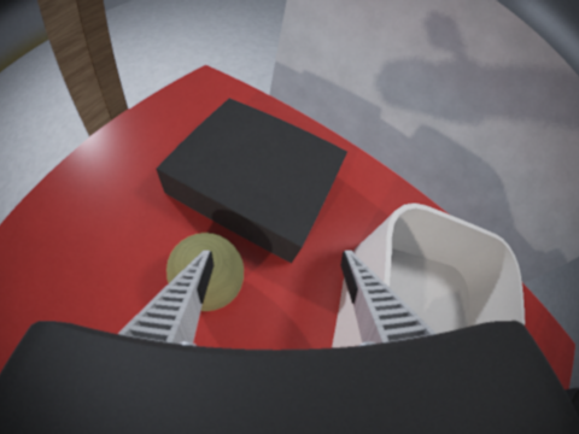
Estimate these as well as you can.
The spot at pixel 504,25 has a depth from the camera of 26.9 cm.
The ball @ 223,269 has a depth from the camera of 19.1 cm.
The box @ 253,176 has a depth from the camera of 25.4 cm.
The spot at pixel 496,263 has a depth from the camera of 24.8 cm.
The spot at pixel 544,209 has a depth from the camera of 43.5 cm.
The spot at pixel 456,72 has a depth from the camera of 39.9 cm.
